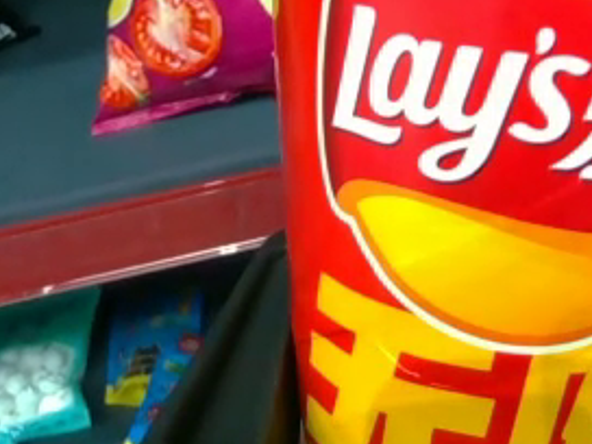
1. quick q: the surface at <20, 266> under 0.77 meters from the cam?
Options: Yes | No
Yes
2. quick q: the surface at <75, 429> under 0.5 meters from the cam?
Options: No | Yes
No
3. quick q: the surface at <157, 105> under 0.98 meters from the cam?
Options: Yes | No
Yes
4. quick q: the surface at <72, 114> under 0.7 meters from the cam?
Options: Yes | No
Yes
5. quick q: the surface at <44, 55> under 0.2 meters from the cam?
Options: Yes | No
No
